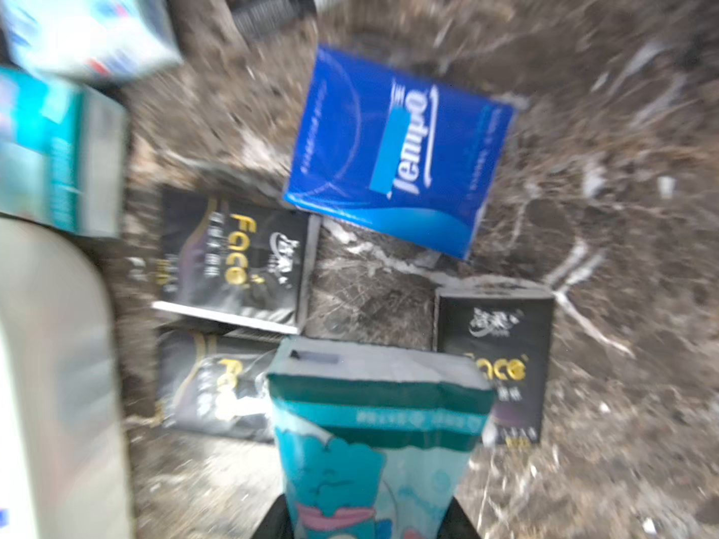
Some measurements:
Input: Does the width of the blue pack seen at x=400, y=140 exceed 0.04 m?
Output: yes
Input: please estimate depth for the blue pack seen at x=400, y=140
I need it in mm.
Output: Looks like 123 mm.
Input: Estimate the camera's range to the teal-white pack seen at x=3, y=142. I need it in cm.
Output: It's 13.1 cm away.
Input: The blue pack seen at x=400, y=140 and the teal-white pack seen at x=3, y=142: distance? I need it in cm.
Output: Close to 15.2 cm.
